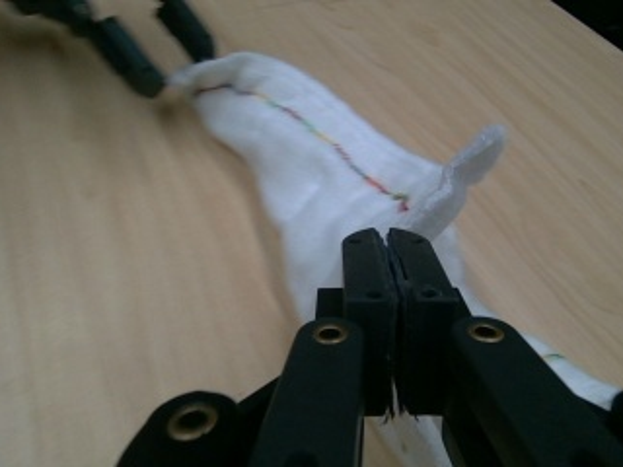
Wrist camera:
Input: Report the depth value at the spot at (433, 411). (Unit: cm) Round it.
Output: 8
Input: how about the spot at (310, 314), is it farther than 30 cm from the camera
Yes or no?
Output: No
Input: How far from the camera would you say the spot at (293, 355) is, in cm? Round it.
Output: 6
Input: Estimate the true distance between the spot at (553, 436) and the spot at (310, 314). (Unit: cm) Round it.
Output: 16
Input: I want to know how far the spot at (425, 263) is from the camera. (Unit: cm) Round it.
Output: 9
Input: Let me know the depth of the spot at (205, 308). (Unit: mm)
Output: 211
